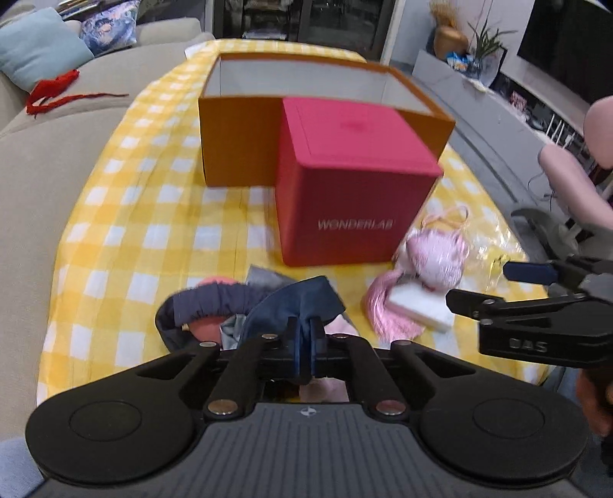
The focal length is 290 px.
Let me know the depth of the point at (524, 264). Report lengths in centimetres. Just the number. 19.5
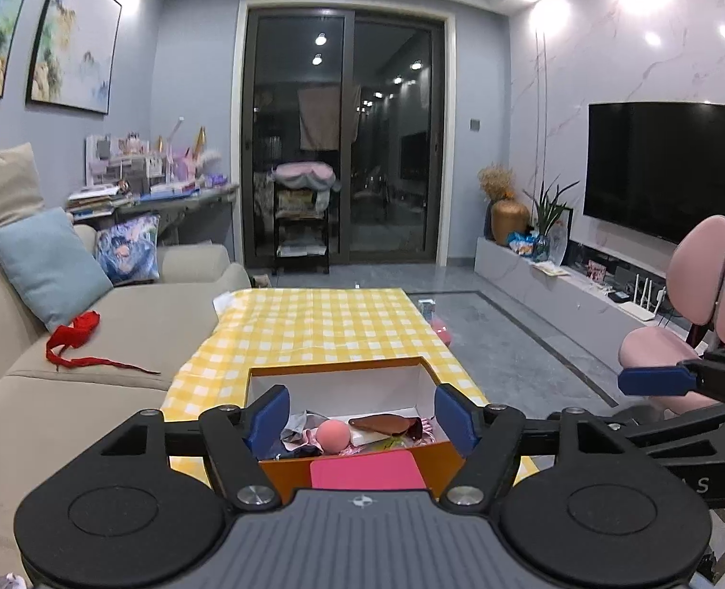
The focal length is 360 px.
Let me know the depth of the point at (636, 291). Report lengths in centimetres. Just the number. 140.9
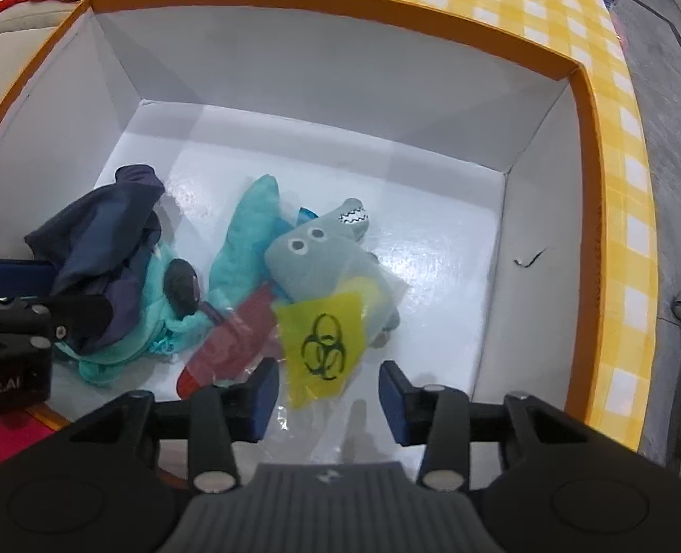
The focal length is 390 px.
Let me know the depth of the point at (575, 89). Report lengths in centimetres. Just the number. 14.6
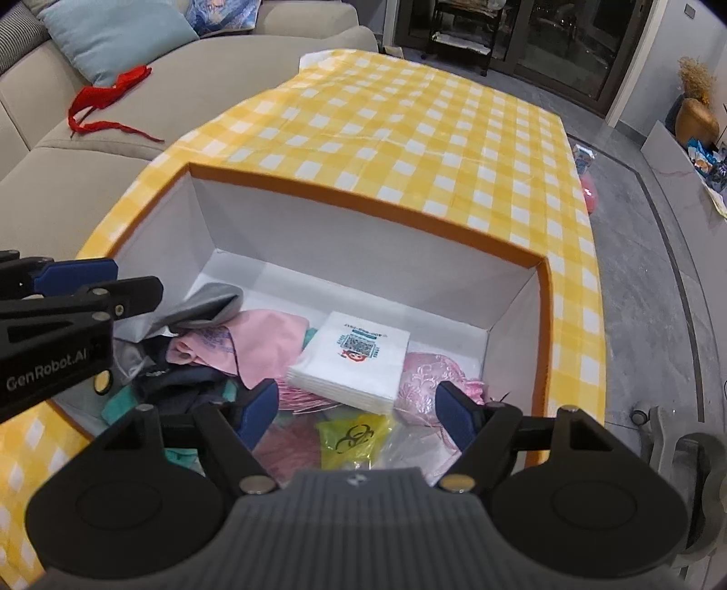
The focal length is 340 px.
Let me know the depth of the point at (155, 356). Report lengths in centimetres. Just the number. 19.7
